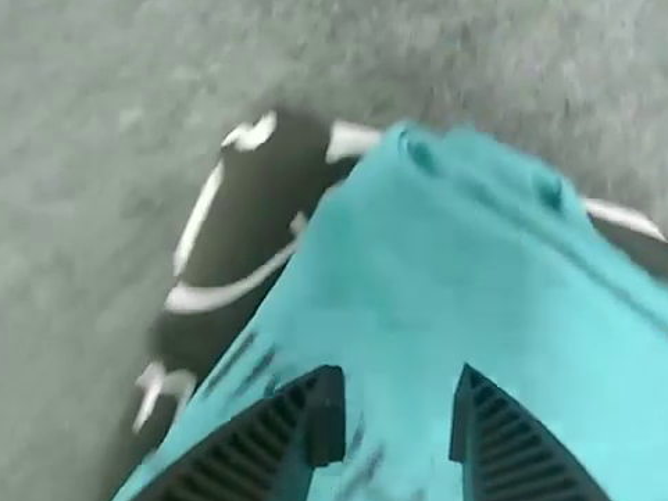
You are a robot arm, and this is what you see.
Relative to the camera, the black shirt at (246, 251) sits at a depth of 16 centimeters.
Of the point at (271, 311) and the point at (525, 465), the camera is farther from the point at (271, 311).
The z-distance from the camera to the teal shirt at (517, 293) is 15 centimeters.
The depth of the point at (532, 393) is 15 centimeters.
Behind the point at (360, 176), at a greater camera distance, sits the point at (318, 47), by 6 centimeters.
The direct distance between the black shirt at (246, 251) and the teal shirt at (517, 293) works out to 7 centimeters.
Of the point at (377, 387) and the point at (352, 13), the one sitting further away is the point at (352, 13).
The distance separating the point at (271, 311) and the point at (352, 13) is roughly 11 centimeters.
